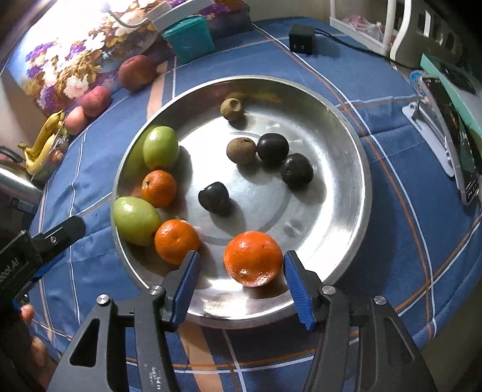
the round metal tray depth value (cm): 11.8
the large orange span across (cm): 3.8
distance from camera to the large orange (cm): 11.0
